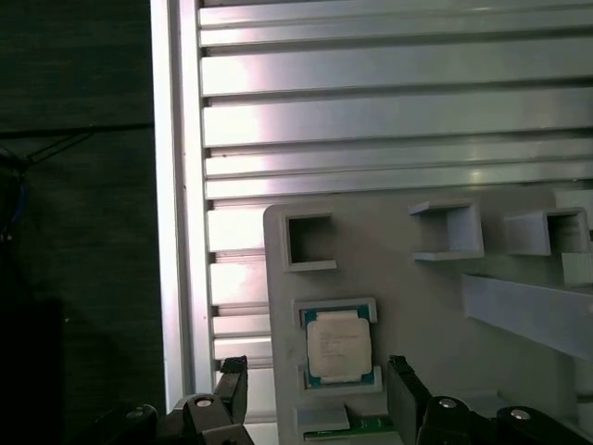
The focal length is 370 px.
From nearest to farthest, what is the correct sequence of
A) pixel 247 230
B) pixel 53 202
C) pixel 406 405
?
1. pixel 406 405
2. pixel 247 230
3. pixel 53 202

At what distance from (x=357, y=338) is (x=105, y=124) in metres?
1.167

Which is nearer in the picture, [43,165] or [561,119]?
[561,119]

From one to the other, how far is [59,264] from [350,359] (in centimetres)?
115.3

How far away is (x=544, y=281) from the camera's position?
0.269 m

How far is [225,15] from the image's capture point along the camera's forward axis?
287 millimetres

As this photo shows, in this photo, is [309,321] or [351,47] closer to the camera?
[309,321]

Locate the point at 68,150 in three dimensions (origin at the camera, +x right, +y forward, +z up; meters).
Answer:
(-0.712, 1.145, 0.238)

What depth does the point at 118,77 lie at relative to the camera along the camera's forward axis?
1.154 meters

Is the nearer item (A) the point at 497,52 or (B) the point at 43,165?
(A) the point at 497,52

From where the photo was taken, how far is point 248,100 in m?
0.285

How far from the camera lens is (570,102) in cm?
28.1

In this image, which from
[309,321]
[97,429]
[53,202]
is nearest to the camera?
[97,429]

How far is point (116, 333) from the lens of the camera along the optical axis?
109.7 cm

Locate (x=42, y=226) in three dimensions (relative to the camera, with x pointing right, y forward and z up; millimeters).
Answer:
(-783, 1129, -1)

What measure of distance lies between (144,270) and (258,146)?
37.43 inches

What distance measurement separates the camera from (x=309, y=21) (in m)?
0.286

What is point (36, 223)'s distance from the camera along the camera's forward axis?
1130 millimetres

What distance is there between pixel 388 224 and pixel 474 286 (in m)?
0.072

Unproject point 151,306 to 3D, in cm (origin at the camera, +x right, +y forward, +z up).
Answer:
(-43.0, 110.0, -24.0)

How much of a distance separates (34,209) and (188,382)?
1.141 m

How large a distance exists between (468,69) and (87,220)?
1.150 metres

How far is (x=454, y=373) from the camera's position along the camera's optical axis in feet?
0.869
